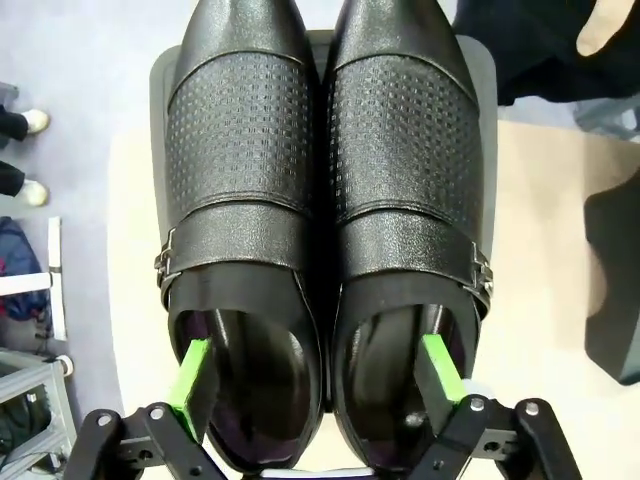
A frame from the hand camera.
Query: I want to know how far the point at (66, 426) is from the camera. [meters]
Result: 1.084
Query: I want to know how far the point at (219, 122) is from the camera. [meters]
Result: 0.152
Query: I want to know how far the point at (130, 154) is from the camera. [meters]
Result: 0.323
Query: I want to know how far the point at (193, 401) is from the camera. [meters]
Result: 0.112
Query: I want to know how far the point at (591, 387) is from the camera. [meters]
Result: 0.298
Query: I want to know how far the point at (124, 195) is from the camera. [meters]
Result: 0.322
